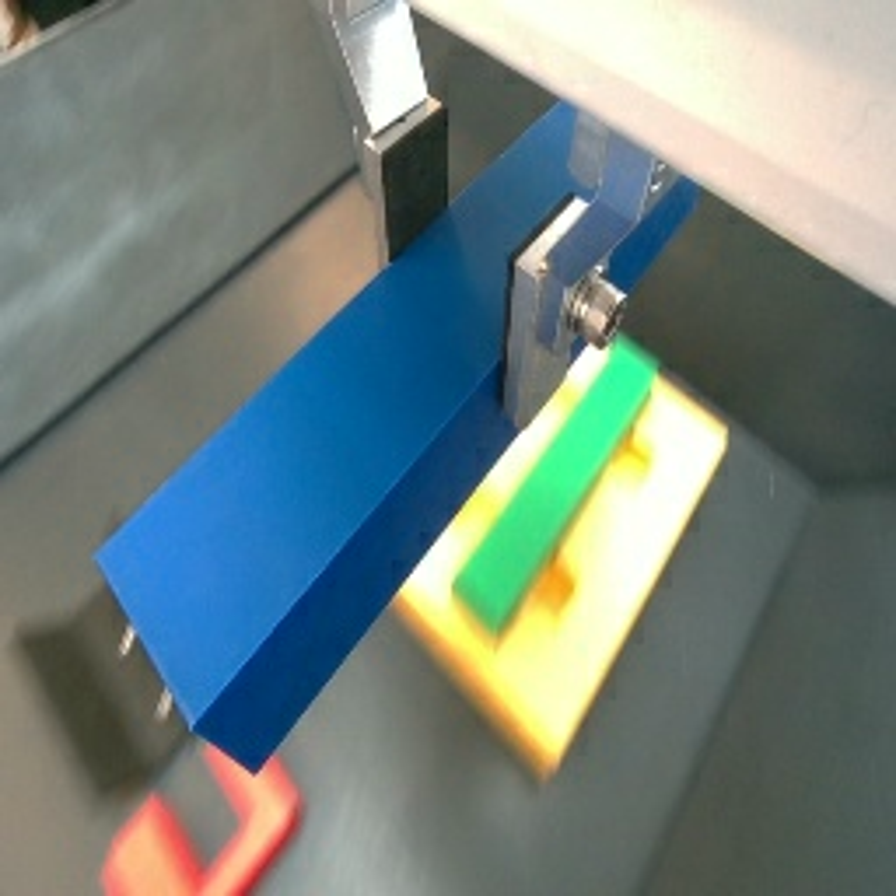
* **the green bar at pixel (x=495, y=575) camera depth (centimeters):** 34.5
